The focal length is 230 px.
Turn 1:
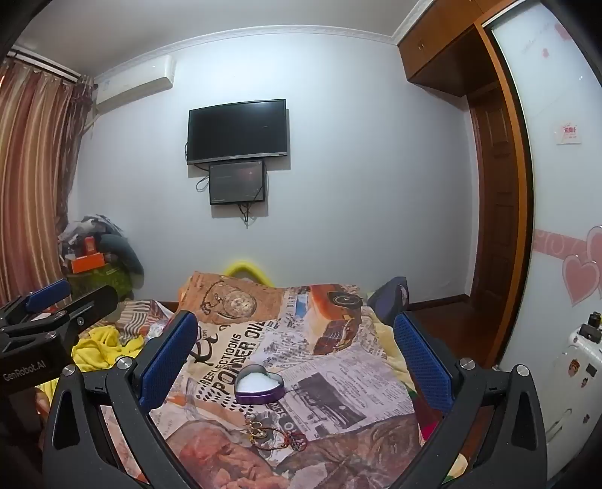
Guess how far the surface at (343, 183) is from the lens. Approx. 1.60 m.
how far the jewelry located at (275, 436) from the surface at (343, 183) Approx. 1.57 m.
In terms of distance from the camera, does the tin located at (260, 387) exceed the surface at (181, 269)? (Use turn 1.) No.
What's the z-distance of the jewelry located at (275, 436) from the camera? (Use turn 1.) Approx. 0.28 m.
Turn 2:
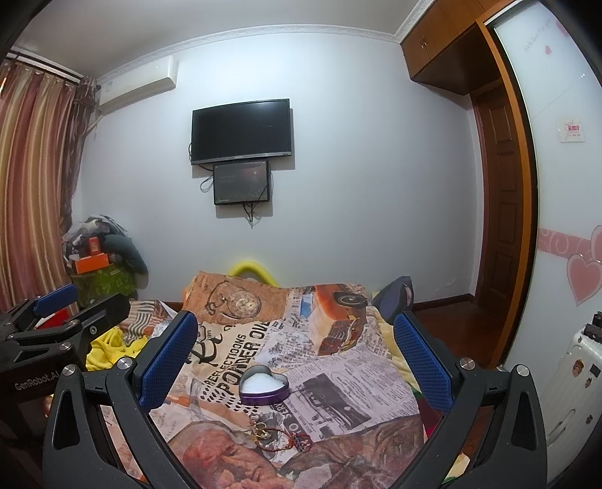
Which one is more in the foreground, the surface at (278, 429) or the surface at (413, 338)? The surface at (413, 338).
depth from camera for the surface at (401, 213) Approx. 1.63 m.
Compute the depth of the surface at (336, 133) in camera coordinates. Approx. 1.52 m.
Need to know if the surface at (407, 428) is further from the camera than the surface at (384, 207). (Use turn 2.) No.
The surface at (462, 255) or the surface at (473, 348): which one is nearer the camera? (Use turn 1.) The surface at (473, 348).
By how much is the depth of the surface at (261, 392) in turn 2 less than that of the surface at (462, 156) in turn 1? 1.19 m.
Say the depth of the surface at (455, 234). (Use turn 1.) Approx. 1.71 m.
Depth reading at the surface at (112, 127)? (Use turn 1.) Approx. 1.40 m.
